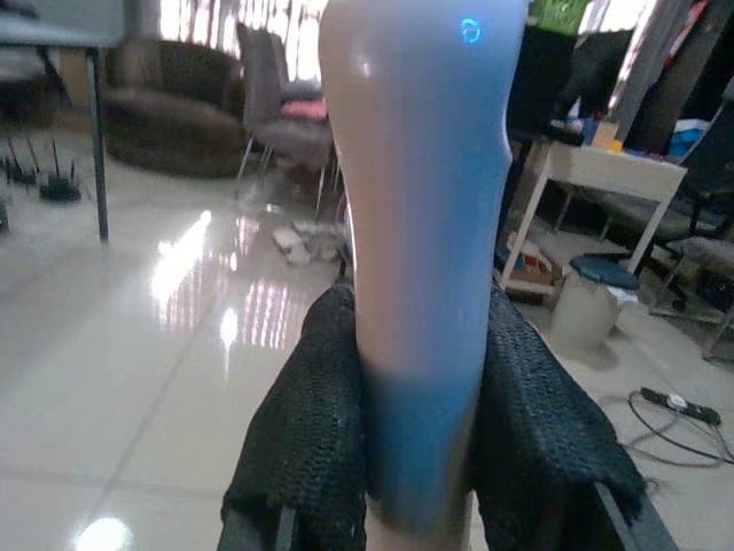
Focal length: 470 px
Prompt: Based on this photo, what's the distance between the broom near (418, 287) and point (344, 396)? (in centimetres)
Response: around 1.7 centimeters

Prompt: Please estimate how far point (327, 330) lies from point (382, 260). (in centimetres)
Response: around 1.7 centimeters

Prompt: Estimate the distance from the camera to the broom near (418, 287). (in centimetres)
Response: around 6.1 centimeters

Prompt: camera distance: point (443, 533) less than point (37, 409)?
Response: yes

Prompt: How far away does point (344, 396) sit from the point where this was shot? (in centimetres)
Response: around 6.2 centimeters

